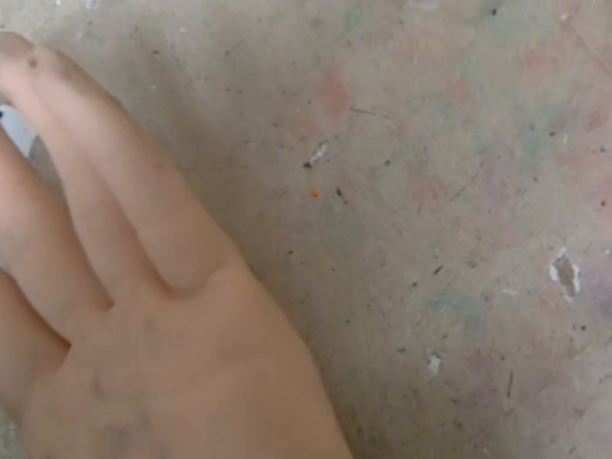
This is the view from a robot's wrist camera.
> Does the surface at (456, 367) or the surface at (138, 30) sit farther from the camera?
[a] the surface at (138, 30) [b] the surface at (456, 367)
[a]
> Seen from the camera, which is farther off, the surface at (610, 224) or the surface at (426, 194)?
[a] the surface at (426, 194) [b] the surface at (610, 224)
[a]
> Could you check if the surface at (1, 207) is closer to the camera than 3 in?
[a] Yes [b] No
[b]
> what depth is the surface at (123, 366) at
[a] 5.4 in [b] 27.8 in [c] 16.1 in [d] 9.3 in
[a]
> Give me the depth of the surface at (45, 299).
[a] 2.2 in [b] 3.7 in [c] 10.5 in [d] 6.2 in
[d]
